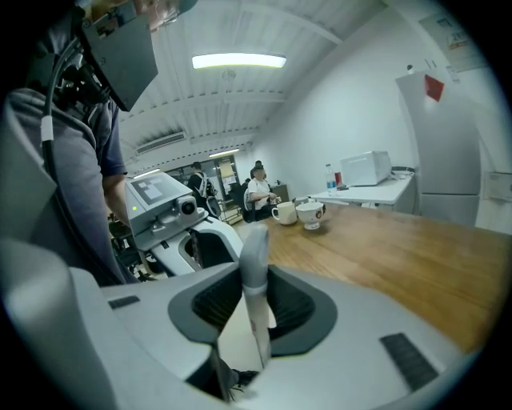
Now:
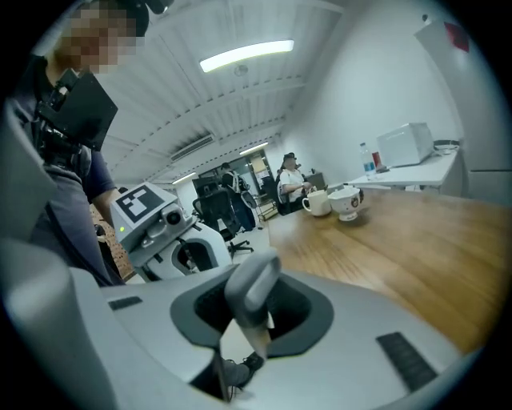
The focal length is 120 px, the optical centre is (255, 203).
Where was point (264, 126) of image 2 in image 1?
[238, 133]
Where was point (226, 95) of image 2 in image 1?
[207, 95]
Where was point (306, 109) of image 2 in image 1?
[280, 124]
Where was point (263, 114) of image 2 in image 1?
[239, 122]
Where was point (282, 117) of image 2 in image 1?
[256, 127]
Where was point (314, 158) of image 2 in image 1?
[281, 170]
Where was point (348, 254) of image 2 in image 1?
[315, 256]
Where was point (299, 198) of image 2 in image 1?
[265, 206]
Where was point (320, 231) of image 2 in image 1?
[288, 238]
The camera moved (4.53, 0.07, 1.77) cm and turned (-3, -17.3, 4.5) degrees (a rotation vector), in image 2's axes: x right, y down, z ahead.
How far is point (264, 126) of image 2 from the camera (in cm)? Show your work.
In image 1: (238, 133)
Lens distortion: too large to triangulate
Depth by eye ~ 370.1 cm
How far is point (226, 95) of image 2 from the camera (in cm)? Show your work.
In image 1: (207, 95)
Lens distortion: too large to triangulate
Depth by eye ~ 190.4 cm
